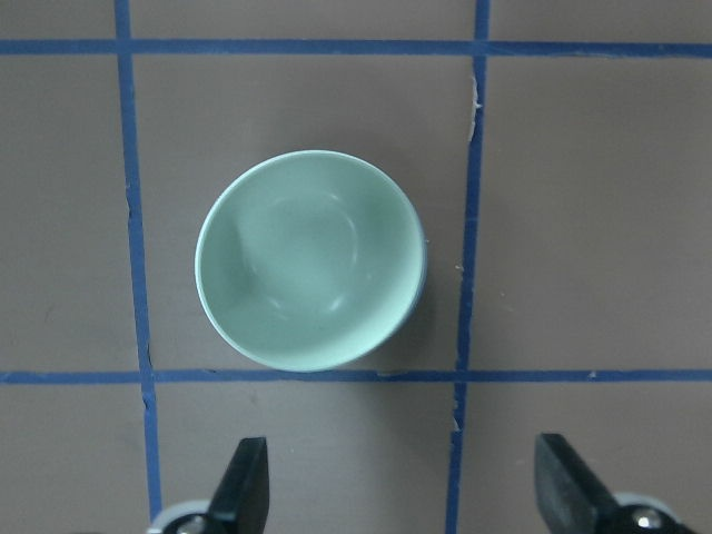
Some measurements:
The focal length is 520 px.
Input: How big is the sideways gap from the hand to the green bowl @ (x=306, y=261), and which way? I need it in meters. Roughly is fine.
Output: left 0.05 m
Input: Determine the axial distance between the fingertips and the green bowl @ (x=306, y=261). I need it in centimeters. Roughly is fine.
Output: 21 cm
